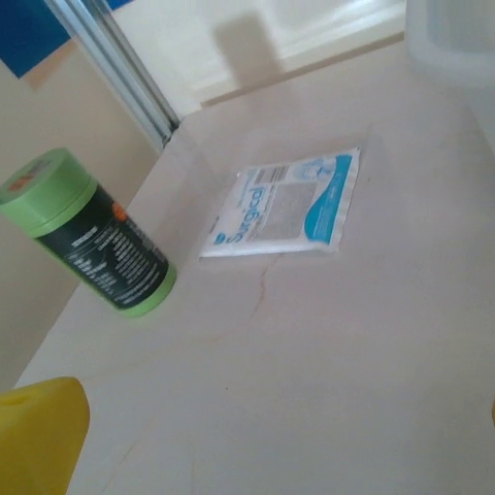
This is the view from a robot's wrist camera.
### To swap the places of the flat blue-and-white packet near (284, 204) and the green-capped bottle near (86, 232), which way in the image must the flat blue-and-white packet near (284, 204) move, left or right?
left

### If a sheet were pulled sideways across the picture so it covered the flat blue-and-white packet near (284, 204) before the green-capped bottle near (86, 232), which side would it come from, left or right?
right

